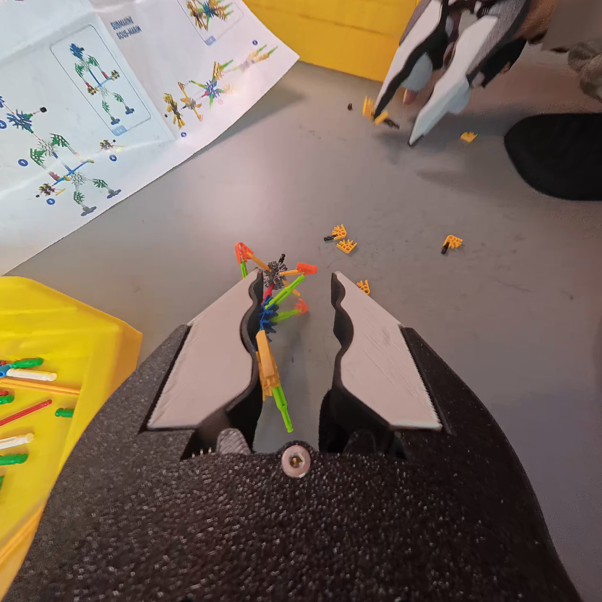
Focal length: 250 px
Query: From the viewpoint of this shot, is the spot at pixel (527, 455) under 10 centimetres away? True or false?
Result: False.
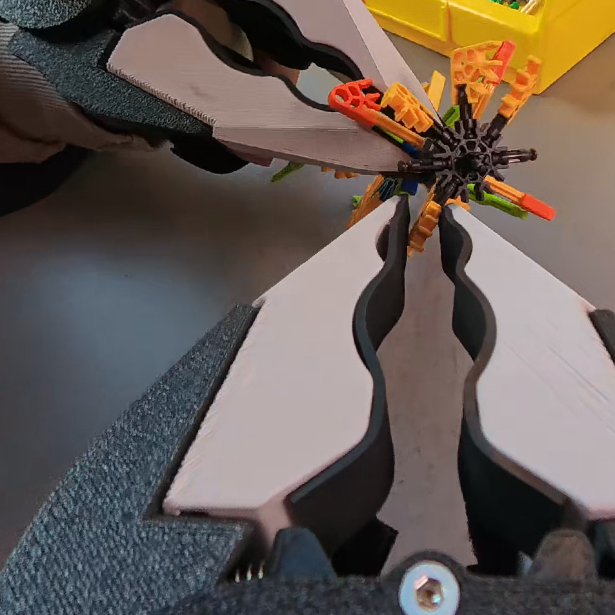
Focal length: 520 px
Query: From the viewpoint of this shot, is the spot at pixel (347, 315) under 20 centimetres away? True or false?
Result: True.
